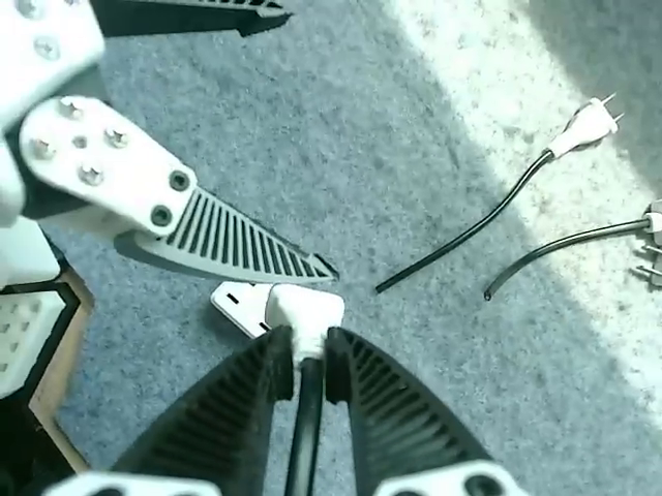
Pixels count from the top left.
<question>How far into the scene is the white outlet socket located at column 236, row 304, counting from the camera?</question>
<answer>About 23.4 cm</answer>
<question>How far away does the spot at column 562, row 317 sit from the point where this was shot?</question>
<answer>About 27.2 cm</answer>
<question>Now find how far the spot at column 562, row 317 is from the white outlet socket located at column 236, row 304.</question>
<answer>About 18.5 cm</answer>
<question>What's the z-distance of the spot at column 169, row 88 from the camera?</question>
<answer>About 25.7 cm</answer>
<question>What's the depth to the spot at column 369, row 268?</question>
<answer>About 26.2 cm</answer>
